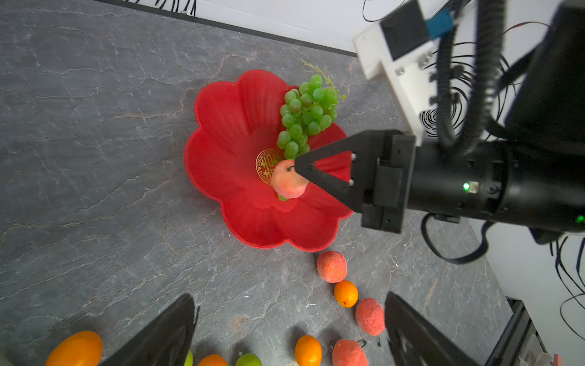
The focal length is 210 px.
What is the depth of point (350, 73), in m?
0.52
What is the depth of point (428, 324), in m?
0.07
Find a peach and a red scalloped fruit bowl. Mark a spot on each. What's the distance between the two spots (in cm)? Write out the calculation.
Peach: at (289, 183), depth ≈ 22.9 cm
Red scalloped fruit bowl: at (236, 108), depth ≈ 29.8 cm
Difference across the image ≈ 12.8 cm
Depth difference = 29.8 - 22.9 = 6.9 cm
Distance = √(difference across the image² + depth difference²) = √(12.8² + 6.9²) = 14.5 cm
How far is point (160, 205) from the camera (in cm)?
23.9
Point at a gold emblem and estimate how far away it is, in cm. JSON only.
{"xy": [269, 158], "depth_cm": 32.5}
